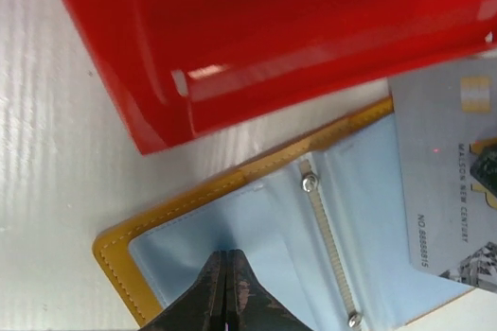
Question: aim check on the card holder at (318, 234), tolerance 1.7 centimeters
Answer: no

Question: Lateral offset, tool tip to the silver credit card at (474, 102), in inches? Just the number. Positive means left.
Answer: -3.0

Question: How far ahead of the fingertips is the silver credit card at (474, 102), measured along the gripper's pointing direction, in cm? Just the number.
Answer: 2.3

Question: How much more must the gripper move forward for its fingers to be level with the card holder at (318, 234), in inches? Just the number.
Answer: 0.5

